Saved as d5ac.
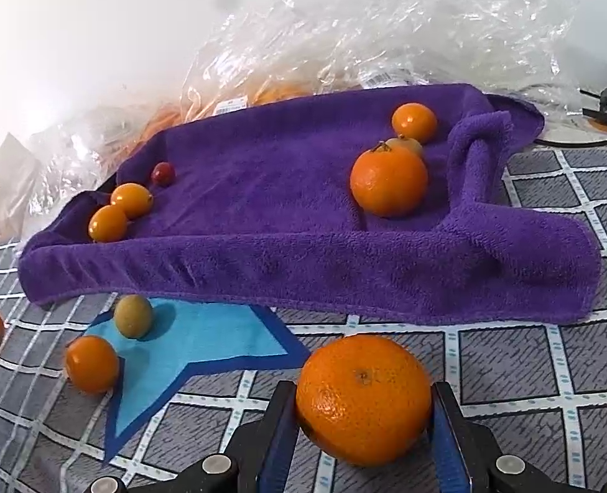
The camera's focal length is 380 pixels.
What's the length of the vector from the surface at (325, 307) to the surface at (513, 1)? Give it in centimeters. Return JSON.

{"result_cm": 33.9}

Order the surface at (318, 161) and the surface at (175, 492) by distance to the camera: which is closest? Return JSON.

{"result": "surface at (175, 492)"}

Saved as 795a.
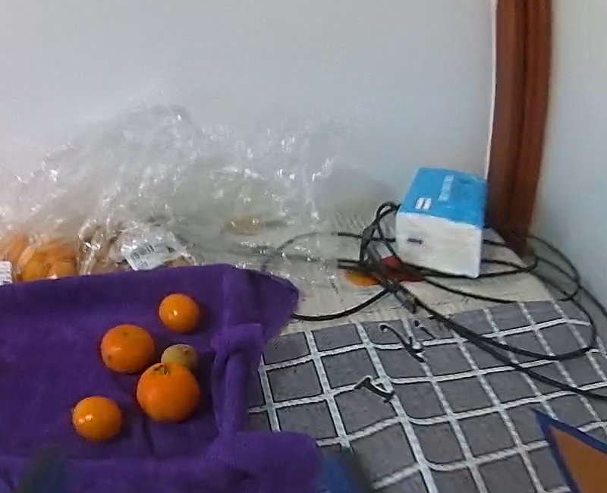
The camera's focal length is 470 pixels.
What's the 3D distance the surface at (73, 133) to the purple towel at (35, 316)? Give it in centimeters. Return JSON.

{"result_cm": 21.7}

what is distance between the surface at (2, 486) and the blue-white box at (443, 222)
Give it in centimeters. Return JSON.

{"result_cm": 42.8}

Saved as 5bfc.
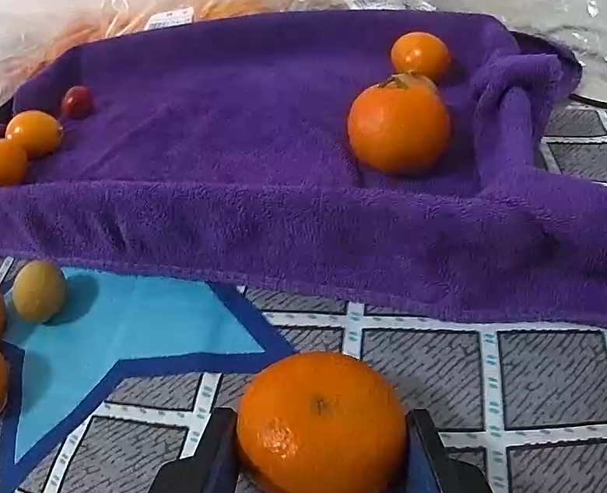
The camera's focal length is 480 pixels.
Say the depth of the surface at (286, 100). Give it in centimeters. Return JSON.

{"result_cm": 26.6}

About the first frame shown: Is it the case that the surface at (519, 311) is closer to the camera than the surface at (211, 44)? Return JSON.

{"result": true}

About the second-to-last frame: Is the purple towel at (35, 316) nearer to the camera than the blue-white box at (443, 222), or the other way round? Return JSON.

{"result": "purple towel"}

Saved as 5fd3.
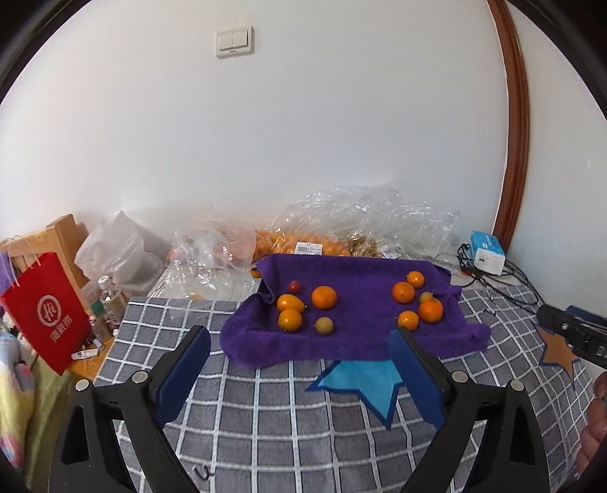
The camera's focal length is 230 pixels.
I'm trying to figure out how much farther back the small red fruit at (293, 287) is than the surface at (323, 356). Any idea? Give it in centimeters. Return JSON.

{"result_cm": 10.6}

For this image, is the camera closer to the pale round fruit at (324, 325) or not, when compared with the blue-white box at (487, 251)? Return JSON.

{"result": true}

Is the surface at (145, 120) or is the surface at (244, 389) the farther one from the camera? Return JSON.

{"result": "surface at (145, 120)"}

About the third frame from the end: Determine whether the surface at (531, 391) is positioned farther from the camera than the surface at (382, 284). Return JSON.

{"result": false}

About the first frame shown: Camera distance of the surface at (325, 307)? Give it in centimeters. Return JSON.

{"result_cm": 17.1}

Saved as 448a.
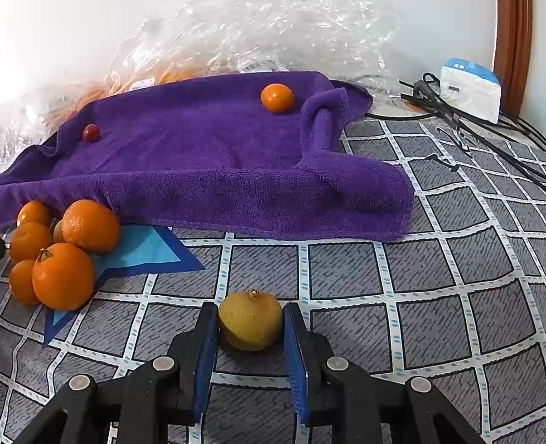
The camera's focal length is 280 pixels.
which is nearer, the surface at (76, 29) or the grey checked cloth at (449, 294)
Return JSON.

{"result": "grey checked cloth at (449, 294)"}

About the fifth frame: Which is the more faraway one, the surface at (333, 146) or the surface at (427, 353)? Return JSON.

{"result": "surface at (333, 146)"}

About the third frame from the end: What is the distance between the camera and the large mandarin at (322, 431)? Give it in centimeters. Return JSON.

{"result_cm": 9.6}

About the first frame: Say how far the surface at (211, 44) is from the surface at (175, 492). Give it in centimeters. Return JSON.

{"result_cm": 47.0}

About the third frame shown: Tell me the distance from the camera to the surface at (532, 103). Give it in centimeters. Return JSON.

{"result_cm": 18.2}

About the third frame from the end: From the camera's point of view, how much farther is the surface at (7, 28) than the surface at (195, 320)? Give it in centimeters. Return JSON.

{"result_cm": 21.5}

